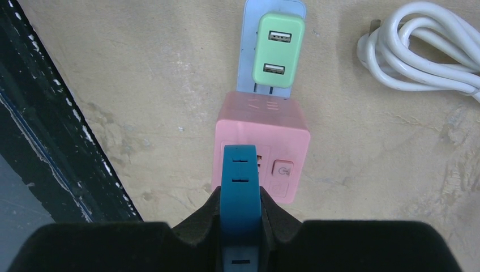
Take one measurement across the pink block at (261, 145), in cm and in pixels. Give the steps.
True size ~ 5.8 cm
Edge pixels: (215, 136), (306, 155)
Size in pixels = sqrt((306 - 215)**2 + (155 - 136)**2) = 93 px
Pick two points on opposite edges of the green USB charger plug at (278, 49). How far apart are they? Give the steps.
True size ~ 2.4 cm
Edge pixels: (256, 46), (298, 53)
Size in pixels = sqrt((298 - 256)**2 + (53 - 46)**2) = 43 px
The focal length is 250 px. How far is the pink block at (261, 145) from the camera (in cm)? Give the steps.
Distance from the camera = focal length * true size / size in pixels = 250 * 5.8 / 93 = 15.6 cm
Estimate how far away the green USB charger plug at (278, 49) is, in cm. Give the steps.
Distance from the camera = focal length * true size / size in pixels = 250 * 2.4 / 43 = 14.0 cm
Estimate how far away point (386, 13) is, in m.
0.190
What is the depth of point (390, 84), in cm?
17.7
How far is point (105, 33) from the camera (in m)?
0.211
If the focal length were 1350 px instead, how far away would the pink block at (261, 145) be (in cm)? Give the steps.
Distance from the camera = focal length * true size / size in pixels = 1350 * 5.8 / 93 = 84.2 cm
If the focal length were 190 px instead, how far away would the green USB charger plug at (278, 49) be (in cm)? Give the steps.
Distance from the camera = focal length * true size / size in pixels = 190 * 2.4 / 43 = 10.6 cm
